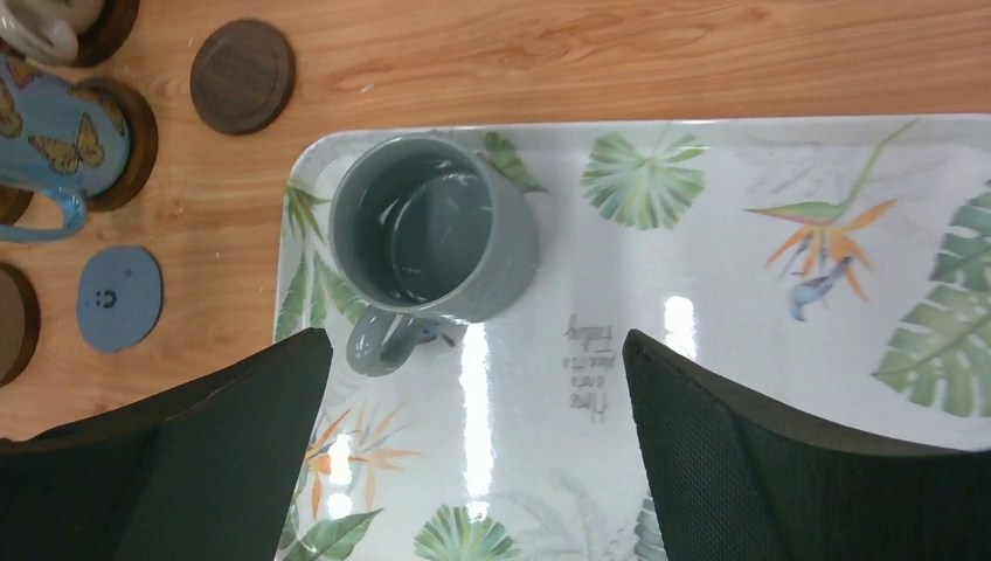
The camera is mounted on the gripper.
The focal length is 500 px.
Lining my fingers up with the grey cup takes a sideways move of 31 millimeters left.
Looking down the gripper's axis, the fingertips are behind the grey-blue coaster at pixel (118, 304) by 158 millimeters.
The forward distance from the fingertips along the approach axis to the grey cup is 147 millimeters.
